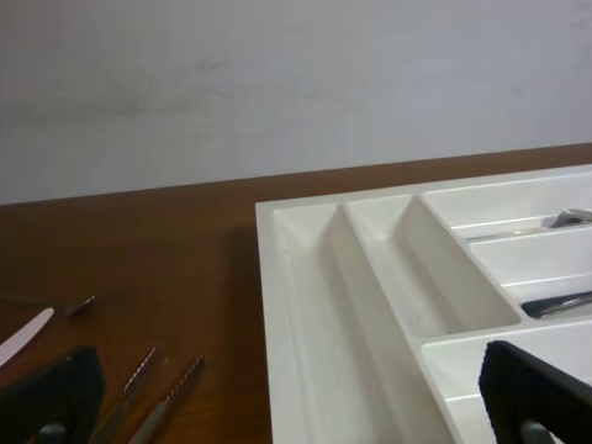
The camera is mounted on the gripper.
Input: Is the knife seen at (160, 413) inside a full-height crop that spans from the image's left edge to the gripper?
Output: yes
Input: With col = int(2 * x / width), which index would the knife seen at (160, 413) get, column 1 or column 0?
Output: column 0
